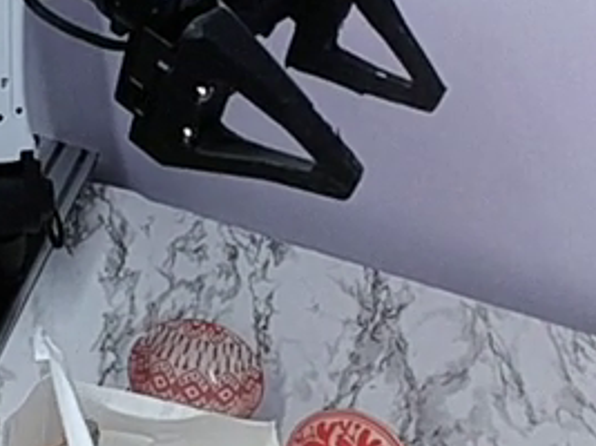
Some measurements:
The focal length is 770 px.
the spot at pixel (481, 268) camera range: 0.949 m
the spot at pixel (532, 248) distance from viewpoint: 0.924 m
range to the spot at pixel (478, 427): 0.767 m
